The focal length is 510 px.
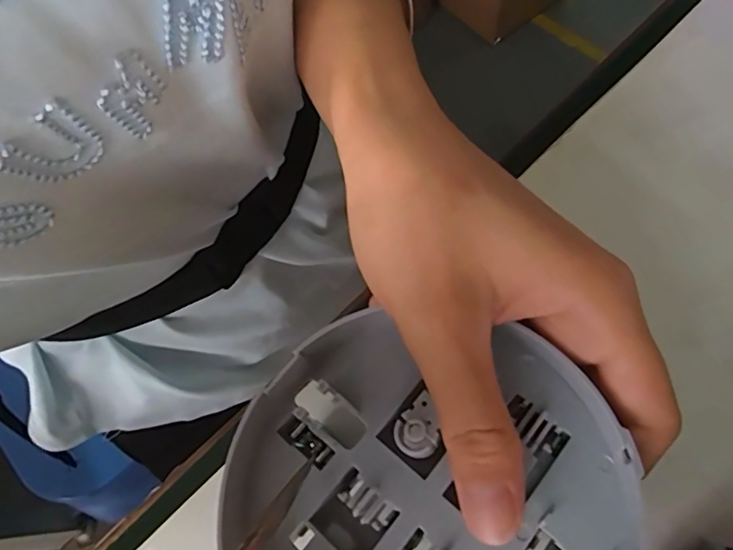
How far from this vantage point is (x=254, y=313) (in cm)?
31.1

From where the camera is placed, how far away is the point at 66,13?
12.9cm

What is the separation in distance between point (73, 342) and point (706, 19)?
360 mm

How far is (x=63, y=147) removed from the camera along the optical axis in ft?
0.497

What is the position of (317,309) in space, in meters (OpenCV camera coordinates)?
(-0.032, 0.023, 0.353)

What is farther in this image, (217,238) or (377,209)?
(217,238)

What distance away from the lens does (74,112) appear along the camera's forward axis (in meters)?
0.144

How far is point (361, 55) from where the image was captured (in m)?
0.160

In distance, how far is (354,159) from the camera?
0.477 ft

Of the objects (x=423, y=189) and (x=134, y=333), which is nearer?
(x=423, y=189)

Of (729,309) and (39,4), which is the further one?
(729,309)

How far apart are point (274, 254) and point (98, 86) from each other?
16.3cm

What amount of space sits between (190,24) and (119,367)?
0.707 feet

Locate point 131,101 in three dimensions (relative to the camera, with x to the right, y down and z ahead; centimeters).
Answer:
(-6.7, -5.0, 15.5)

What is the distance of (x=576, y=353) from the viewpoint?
0.135m

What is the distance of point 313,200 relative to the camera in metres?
0.300

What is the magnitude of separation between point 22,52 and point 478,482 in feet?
0.494

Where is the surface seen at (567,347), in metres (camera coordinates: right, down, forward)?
(0.055, 0.020, 0.136)

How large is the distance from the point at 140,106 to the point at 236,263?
13.0 centimetres

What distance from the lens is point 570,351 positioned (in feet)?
0.445

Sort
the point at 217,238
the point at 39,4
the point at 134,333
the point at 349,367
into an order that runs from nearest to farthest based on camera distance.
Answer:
the point at 39,4
the point at 349,367
the point at 217,238
the point at 134,333

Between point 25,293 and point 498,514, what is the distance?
0.195 metres

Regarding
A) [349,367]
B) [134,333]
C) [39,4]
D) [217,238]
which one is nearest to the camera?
[39,4]
